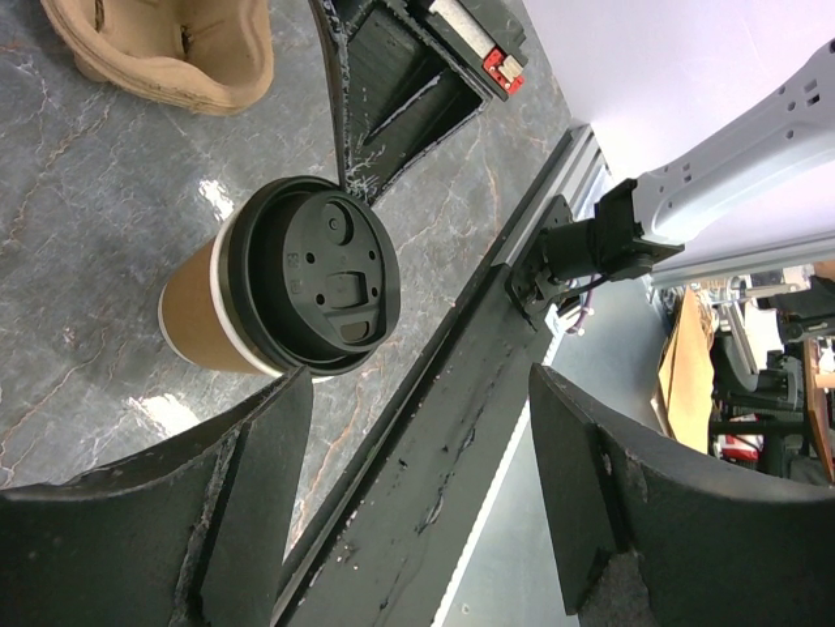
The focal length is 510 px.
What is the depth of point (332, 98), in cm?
21.1
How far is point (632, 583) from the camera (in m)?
0.077
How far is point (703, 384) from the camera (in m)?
0.970
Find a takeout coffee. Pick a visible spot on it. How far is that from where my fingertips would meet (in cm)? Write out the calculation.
Where the fingertips would meet: pixel (419, 379), depth ≈ 14.9 cm
Takeout coffee: pixel (281, 294), depth ≈ 19.3 cm
Forward = object depth − fingertip depth = 19.3 − 14.9 = 4.4 cm
Right of the fingertips ≈ -5.3 cm
Down from the fingertips ≈ -2.6 cm
Distance = √(forward² + right² + down²) = √(4.4² + (-5.3)² + (-2.6)²) = 7.4 cm
